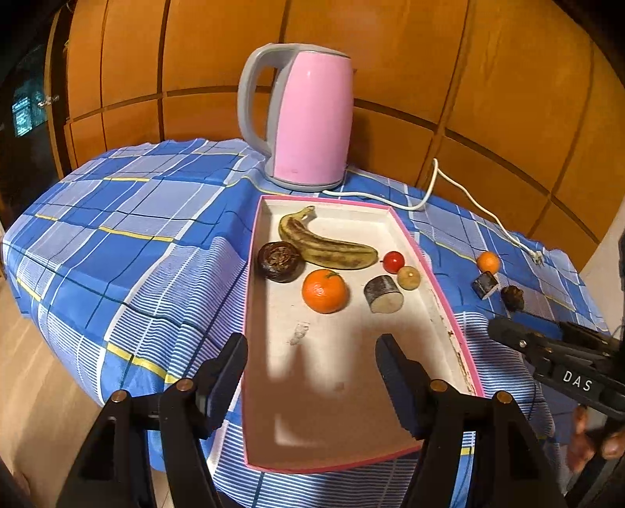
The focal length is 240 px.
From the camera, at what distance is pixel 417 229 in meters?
0.347

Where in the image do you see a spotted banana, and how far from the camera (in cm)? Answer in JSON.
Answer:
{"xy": [324, 246], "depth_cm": 24.6}

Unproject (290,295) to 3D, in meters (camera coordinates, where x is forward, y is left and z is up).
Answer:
(0.225, 0.020, -0.039)

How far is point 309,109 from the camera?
0.303m

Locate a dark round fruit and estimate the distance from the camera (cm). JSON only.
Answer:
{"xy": [280, 261], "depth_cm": 22.7}

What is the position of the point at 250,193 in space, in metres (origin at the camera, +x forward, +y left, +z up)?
(0.340, 0.091, 0.090)

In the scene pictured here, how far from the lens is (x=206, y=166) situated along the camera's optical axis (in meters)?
0.430

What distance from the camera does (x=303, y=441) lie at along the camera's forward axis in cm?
12.8

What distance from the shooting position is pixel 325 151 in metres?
0.352

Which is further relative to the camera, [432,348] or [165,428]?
[432,348]

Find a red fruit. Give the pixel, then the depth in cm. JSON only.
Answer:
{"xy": [393, 261], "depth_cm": 25.8}

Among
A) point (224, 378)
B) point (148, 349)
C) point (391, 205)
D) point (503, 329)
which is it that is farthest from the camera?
point (391, 205)

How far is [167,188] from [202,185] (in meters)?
0.070

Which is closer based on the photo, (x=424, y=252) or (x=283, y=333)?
(x=283, y=333)

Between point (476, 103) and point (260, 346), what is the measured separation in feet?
1.948

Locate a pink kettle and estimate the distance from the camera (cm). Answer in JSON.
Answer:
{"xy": [308, 121], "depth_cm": 31.5}

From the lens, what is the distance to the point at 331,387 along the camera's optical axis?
16.3 cm

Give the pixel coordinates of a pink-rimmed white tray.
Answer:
(254, 275)

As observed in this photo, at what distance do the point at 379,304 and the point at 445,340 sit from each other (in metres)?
0.078

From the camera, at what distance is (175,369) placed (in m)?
0.131

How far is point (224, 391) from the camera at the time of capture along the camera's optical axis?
7.4 cm

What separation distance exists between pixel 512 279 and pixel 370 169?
388 millimetres
